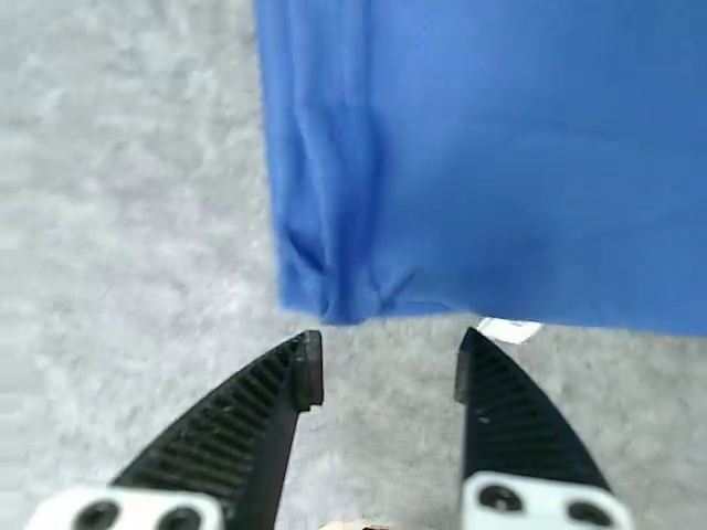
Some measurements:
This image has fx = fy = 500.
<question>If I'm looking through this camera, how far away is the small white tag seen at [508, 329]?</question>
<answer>About 6.3 in</answer>
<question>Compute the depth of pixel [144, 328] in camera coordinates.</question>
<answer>About 6.4 in</answer>
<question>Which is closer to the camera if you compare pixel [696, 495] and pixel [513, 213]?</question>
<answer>Pixel [513, 213]</answer>
